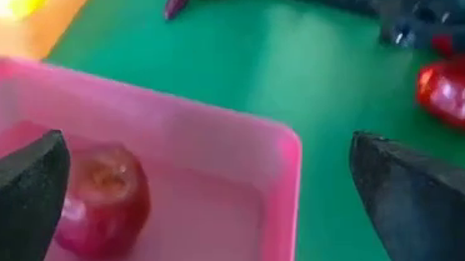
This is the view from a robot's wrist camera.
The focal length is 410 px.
Left or right of the gripper: the red fruit seen at (106, 200)? -> left
To get the red fruit seen at (106, 200) straight ahead of the gripper, up or down in its camera view? -> down
how far forward must the claw go to be level with the red fruit seen at (106, 200)
A rough figure will do. -> about 99 mm
Estimate the vertical offset, in the end effector's frame, from the end-effector axis to the pink tray seen at (213, 252). A rough figure will do. -> down 161 mm
